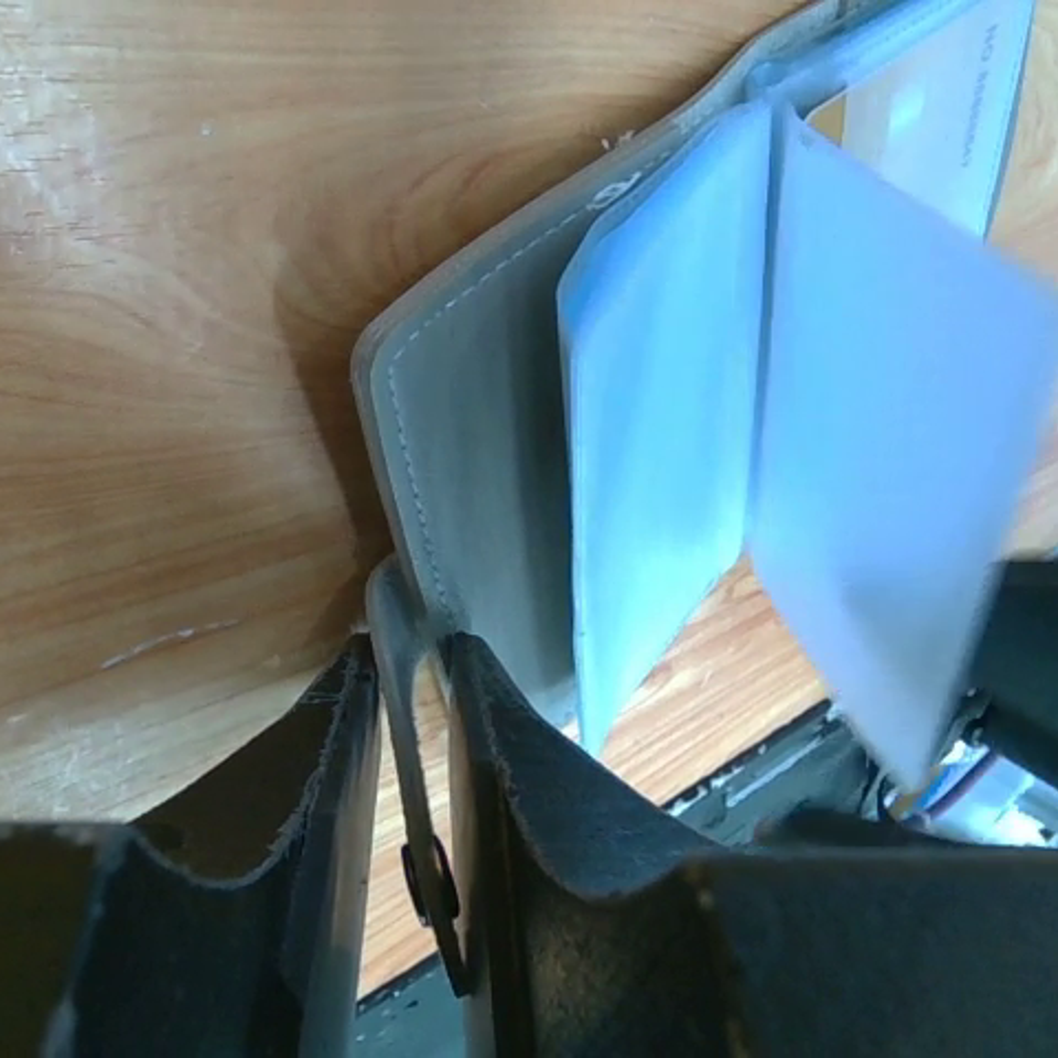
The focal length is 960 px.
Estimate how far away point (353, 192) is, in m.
0.11
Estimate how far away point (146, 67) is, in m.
0.09
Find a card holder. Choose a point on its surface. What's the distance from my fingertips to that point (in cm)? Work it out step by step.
Where the fingertips would meet: pixel (409, 650), depth ≈ 14.9 cm
Card holder: pixel (591, 402), depth ≈ 12.6 cm
Ahead = object depth - fingertip depth = 12.6 - 14.9 = -2.3 cm
Right of the fingertips ≈ 2.4 cm
Down from the fingertips ≈ -3.5 cm
Total distance = sqrt(ahead^2 + right^2 + down^2) = sqrt((-2.3)^2 + 2.4^2 + (-3.5)^2) = 4.8 cm
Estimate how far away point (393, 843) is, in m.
0.18
